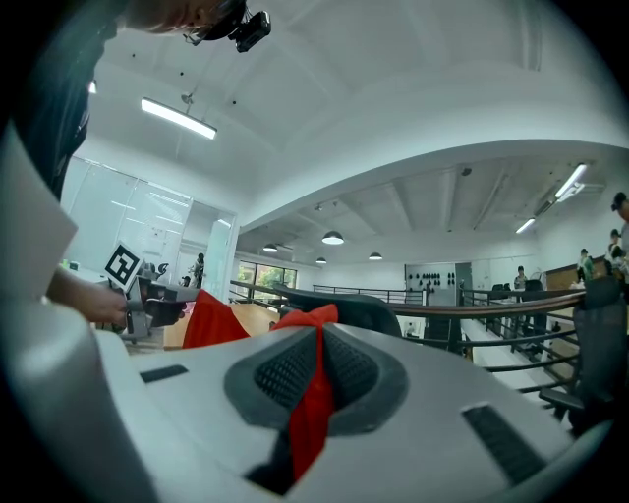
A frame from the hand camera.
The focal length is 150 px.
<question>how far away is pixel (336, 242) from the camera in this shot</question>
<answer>Looks like 12.5 feet.</answer>
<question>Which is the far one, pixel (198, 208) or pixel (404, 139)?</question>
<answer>Pixel (198, 208) is further.</answer>
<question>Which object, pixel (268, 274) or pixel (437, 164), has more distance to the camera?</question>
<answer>I think pixel (268, 274).</answer>
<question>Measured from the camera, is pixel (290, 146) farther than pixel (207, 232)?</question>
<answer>no</answer>
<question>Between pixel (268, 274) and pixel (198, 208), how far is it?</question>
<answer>About 14.1 feet, straight-line.</answer>
